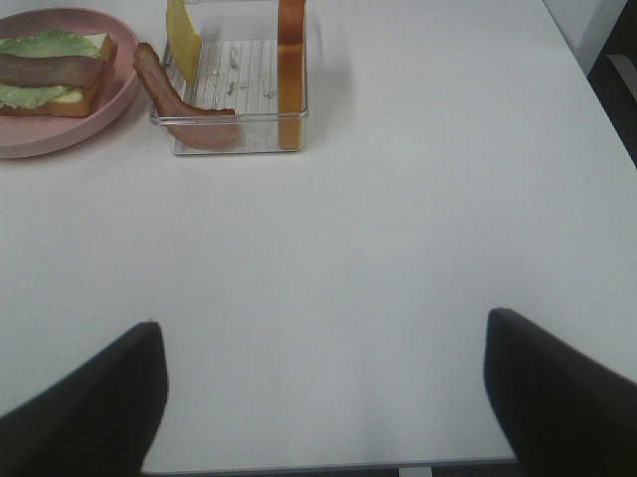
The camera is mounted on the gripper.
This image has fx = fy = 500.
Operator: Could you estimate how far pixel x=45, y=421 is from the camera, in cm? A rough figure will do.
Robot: 8 cm
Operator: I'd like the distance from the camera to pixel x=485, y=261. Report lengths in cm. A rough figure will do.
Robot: 39 cm
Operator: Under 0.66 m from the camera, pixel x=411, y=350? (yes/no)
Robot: yes
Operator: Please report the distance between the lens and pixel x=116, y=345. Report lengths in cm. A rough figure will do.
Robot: 10 cm
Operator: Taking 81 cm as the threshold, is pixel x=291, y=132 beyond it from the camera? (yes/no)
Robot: no
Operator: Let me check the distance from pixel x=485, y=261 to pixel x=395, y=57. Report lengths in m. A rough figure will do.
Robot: 0.26 m
